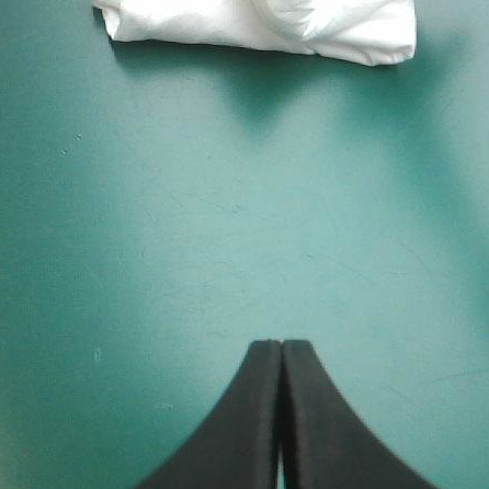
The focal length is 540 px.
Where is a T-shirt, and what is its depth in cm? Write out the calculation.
Location: (261, 25)
Opposite edges: (107, 32), (416, 32)
Span in pixels = 416 - 107 = 309 px
Actual span: about 21.6 cm
Distance = focal length * actual span / span in pixels = 540 * 21.6 / 309 = 37.7 cm
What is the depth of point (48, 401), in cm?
31.1
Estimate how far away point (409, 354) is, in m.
0.353
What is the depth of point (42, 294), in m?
0.326
